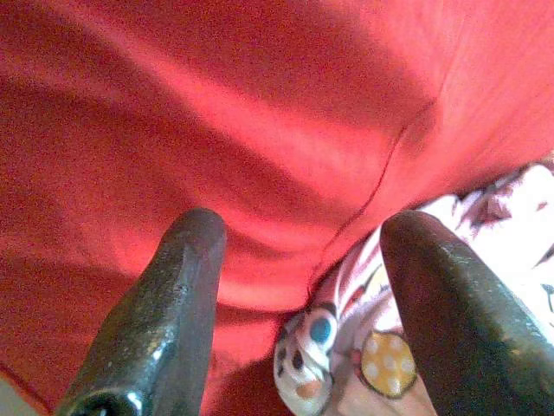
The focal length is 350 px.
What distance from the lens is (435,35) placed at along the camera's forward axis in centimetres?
15.3

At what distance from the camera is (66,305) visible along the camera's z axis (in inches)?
6.75

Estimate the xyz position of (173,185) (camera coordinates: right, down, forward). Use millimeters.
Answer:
(-43, -10, 144)

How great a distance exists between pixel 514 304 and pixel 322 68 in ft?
0.338

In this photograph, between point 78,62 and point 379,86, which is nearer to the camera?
point 78,62

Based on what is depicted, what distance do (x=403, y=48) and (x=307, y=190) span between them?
8.4cm

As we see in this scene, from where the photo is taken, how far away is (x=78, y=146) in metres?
0.115

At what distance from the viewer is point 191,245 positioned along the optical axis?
0.255 ft

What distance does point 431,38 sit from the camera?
5.96 inches

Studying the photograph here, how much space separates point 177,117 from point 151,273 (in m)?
0.068

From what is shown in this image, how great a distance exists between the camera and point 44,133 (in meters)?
0.108

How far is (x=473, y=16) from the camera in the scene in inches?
6.37

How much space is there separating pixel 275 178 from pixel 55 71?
0.099 metres

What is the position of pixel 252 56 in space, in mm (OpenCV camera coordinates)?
(-9, -51, 116)

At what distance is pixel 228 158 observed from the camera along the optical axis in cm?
14.5

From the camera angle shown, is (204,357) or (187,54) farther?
(187,54)

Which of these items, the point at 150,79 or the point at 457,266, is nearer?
the point at 457,266
